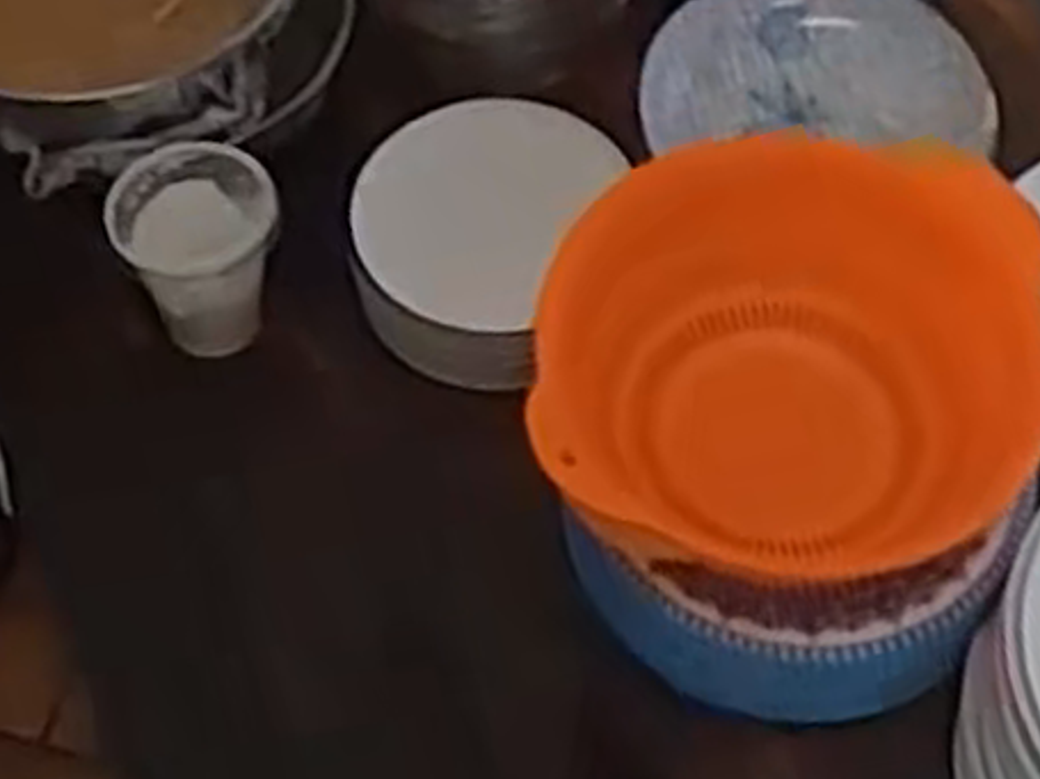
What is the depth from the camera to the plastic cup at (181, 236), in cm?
95.6
